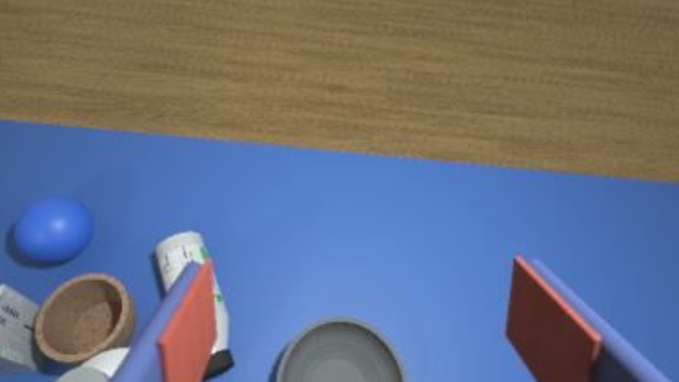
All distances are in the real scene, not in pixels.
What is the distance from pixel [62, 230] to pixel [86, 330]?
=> approximately 9.6 centimeters
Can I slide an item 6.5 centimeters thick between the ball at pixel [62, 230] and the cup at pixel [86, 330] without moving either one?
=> no
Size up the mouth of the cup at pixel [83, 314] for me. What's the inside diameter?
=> approximately 6.2 centimeters
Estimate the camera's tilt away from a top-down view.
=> approximately 33°
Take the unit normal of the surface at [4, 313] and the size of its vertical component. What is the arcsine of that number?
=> approximately 1°
